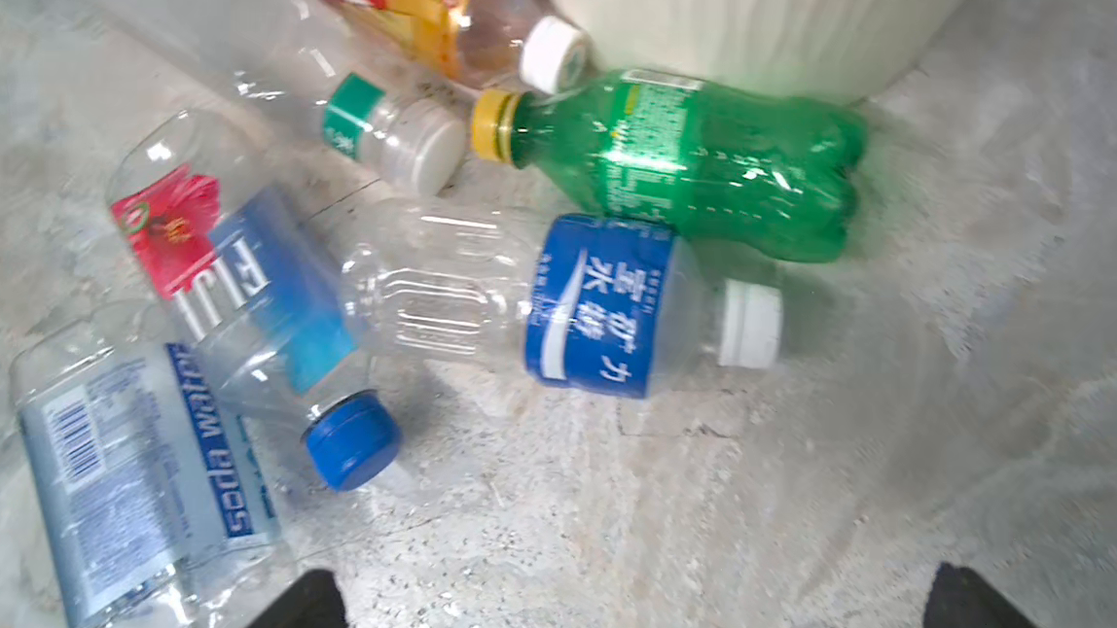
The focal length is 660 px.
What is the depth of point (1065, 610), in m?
0.247
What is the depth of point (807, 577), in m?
0.255
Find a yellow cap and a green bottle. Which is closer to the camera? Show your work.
Yellow cap: at (490, 125), depth ≈ 28.0 cm
Green bottle: at (704, 157), depth ≈ 24.6 cm
Comparison: 24.6 < 28.0
Closer to the camera: green bottle
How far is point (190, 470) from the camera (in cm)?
23.4
